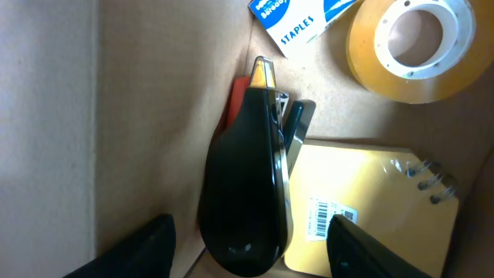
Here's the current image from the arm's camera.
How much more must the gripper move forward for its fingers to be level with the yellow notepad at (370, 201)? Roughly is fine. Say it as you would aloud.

three centimetres

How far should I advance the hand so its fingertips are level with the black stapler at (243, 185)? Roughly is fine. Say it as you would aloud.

two centimetres

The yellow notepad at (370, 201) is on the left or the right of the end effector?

right

